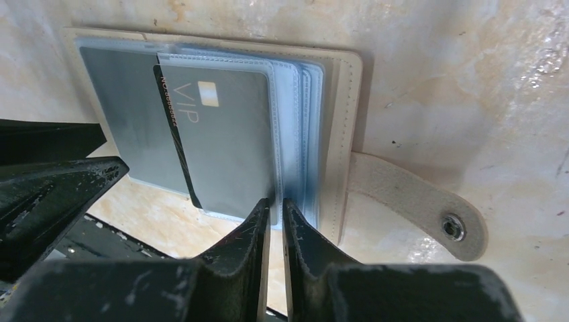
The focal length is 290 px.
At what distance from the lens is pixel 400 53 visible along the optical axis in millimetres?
97

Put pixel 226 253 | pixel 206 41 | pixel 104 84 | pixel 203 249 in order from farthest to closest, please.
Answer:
pixel 203 249 > pixel 104 84 > pixel 206 41 > pixel 226 253

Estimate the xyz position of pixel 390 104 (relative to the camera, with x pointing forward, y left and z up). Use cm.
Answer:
(10.7, -3.9, 2.2)

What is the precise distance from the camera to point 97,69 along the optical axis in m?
0.16

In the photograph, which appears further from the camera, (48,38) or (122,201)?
(122,201)

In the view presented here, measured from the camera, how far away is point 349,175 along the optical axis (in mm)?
130

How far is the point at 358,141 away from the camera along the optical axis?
121 mm

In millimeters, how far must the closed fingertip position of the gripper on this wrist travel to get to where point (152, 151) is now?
85

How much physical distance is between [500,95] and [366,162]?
5.1 cm

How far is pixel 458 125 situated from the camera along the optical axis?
10.1cm

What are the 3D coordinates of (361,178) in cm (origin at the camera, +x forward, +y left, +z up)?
(12.7, -3.4, -0.7)

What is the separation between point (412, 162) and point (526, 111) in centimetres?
3.9

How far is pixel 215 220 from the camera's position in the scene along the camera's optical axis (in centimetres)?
19.8

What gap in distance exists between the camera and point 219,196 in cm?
16.7

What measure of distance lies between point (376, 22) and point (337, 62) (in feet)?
0.06

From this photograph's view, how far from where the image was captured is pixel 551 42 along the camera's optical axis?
8.0cm

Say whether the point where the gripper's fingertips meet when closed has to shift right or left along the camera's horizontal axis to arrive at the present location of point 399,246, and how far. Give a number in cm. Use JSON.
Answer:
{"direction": "right", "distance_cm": 6.0}

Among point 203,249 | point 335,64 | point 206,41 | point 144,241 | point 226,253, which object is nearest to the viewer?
point 226,253

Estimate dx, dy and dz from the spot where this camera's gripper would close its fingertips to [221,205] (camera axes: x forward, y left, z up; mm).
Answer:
(21, 33, -5)

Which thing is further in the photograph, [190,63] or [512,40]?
[190,63]

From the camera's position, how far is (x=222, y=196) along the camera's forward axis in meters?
0.17

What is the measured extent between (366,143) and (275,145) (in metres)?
0.04

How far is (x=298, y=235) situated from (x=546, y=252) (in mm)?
99

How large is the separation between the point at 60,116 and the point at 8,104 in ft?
0.23

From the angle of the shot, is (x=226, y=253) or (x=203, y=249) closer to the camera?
(x=226, y=253)

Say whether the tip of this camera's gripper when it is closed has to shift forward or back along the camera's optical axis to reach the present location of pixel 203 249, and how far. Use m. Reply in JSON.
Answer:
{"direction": "forward", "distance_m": 0.079}

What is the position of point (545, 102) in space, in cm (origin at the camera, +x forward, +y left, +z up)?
(8.7, -7.9, 1.8)
